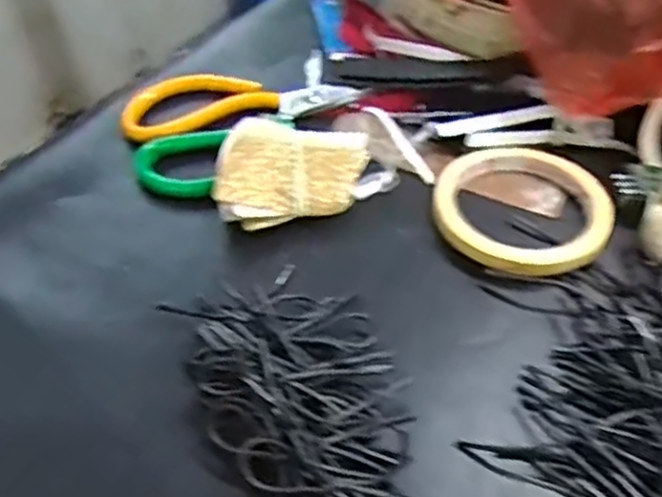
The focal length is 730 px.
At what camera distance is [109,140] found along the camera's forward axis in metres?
0.48

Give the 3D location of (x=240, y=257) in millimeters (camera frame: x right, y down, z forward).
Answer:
(-52, 5, 415)

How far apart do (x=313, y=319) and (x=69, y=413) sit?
12.6cm

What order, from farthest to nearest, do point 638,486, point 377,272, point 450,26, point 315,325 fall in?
point 450,26, point 377,272, point 315,325, point 638,486

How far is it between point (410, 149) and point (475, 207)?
53mm

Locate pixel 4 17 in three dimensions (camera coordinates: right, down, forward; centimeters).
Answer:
(-56.3, -39.8, 124.8)

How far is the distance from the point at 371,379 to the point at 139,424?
0.11 meters

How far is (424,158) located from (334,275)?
0.11m

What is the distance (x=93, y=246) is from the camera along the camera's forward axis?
40.5cm

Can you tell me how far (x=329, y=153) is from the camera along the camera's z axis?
0.43m

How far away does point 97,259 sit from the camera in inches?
15.81

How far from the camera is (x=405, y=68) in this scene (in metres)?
0.49

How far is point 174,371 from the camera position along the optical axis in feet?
1.20

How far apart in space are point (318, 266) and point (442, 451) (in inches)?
4.89

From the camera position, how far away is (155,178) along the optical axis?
1.379 ft

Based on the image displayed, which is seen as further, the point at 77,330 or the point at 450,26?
the point at 450,26

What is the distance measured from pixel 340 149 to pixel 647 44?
174mm

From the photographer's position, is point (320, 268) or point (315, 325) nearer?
point (315, 325)

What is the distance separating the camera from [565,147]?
0.46 meters

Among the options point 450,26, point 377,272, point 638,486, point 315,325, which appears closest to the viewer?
point 638,486

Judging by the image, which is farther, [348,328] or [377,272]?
[377,272]

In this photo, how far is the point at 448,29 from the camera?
48.9cm

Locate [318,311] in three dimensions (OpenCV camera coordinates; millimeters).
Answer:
(-6, 32, 373)
